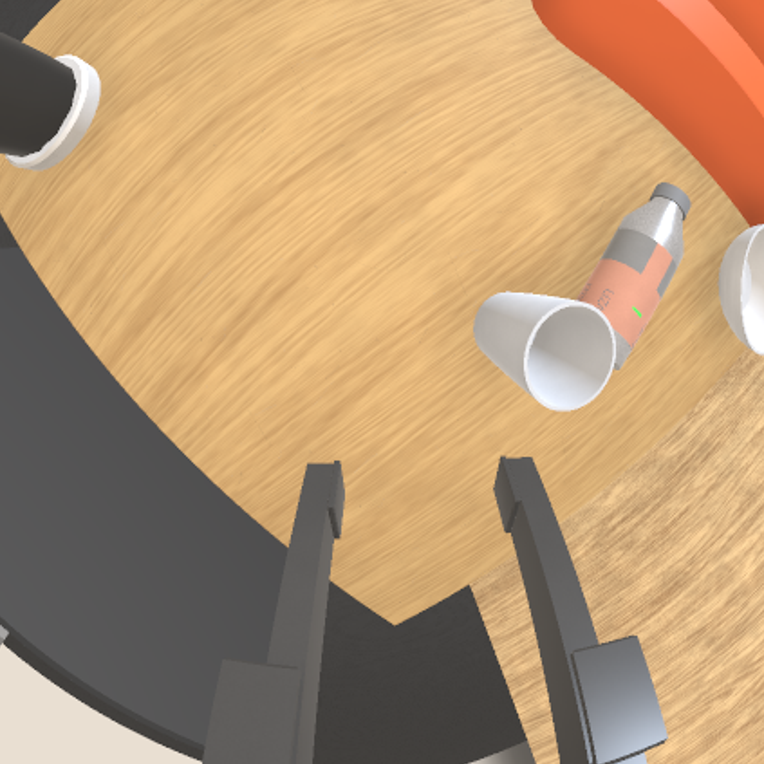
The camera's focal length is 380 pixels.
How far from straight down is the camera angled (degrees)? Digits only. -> 18
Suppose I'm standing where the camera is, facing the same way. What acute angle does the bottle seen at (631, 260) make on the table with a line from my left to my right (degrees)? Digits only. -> 58
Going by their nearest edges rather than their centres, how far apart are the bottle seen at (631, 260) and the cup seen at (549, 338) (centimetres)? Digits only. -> 0.6
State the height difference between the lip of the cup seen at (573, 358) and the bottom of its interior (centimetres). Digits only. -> 8.0
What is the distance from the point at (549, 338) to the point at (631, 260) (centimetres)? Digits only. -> 7.6
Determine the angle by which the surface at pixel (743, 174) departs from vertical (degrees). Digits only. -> 0
